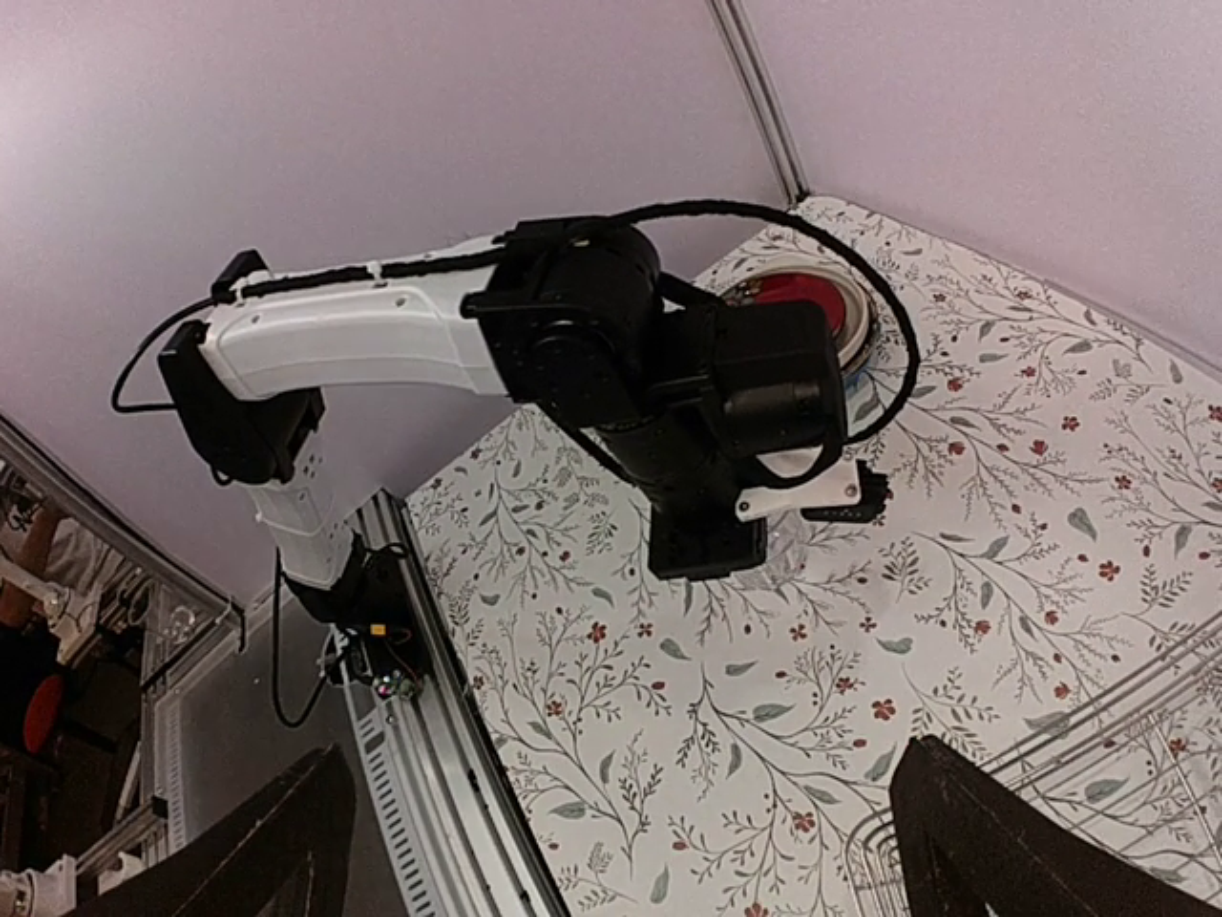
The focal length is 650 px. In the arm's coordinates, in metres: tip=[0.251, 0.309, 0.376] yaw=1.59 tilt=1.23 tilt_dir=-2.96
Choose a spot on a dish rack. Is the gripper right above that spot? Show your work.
Dish rack: pixel (1121, 768)
Spot straight below the gripper: (863, 887)
Offset right in the picture: about 0.185 m
Offset up in the picture: about 0.026 m
Picture right, in the arm's axes = (cos(yaw), sin(yaw)) = (cos(1.59), sin(1.59)) = (-0.019, 1.000)
Picture up, in the arm's axes = (-sin(yaw), cos(yaw)) = (-1.000, -0.019)
Move = offset right * picture right + offset up * picture up = 0.185 * (-0.019, 1.000) + 0.026 * (-1.000, -0.019) = (-0.030, 0.185) m
Goal = tip + move = (0.251, 0.309) + (-0.030, 0.185) = (0.221, 0.494) m
Distance to move = sqrt((-0.030)^2 + 0.185^2) = 0.187 m
Lined up (within 0.02 m)? 0.187 >= 0.02, so no
